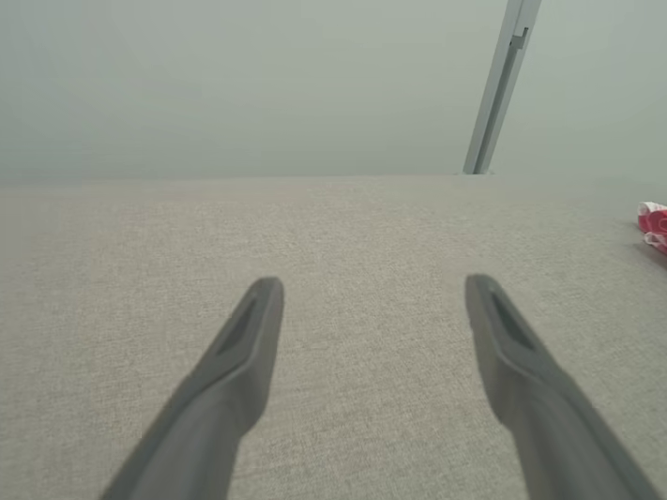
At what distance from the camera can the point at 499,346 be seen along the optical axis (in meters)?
0.082

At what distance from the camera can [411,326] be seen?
0.260 metres

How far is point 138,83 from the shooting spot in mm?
572

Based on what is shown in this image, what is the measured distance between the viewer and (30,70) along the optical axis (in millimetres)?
524

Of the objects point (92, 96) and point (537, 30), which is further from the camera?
point (537, 30)

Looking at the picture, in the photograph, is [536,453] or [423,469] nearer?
[536,453]

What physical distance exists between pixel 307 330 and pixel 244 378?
171 mm

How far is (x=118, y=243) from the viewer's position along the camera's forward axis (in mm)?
305

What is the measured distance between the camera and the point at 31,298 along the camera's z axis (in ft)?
0.839

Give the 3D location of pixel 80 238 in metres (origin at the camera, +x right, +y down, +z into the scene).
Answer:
(-0.159, -0.007, 0.306)

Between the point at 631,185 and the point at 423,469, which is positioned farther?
the point at 631,185

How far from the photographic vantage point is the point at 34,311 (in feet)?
0.816

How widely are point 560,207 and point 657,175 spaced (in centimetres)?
79.7

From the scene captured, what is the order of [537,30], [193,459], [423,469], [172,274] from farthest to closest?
1. [537,30]
2. [172,274]
3. [423,469]
4. [193,459]

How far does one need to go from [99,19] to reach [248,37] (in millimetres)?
164

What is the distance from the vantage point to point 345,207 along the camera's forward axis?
0.373 meters

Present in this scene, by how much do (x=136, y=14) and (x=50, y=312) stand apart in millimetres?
414

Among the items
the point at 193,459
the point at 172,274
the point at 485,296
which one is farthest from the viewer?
the point at 172,274

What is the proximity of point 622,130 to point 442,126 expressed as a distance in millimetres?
445

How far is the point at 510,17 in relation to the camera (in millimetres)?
698

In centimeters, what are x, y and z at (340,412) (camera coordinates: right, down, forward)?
(0.3, 7.3, 21.2)

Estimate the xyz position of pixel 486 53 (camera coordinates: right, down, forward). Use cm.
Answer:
(24.6, -31.7, 71.3)

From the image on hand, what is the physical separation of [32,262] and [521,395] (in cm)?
29.1
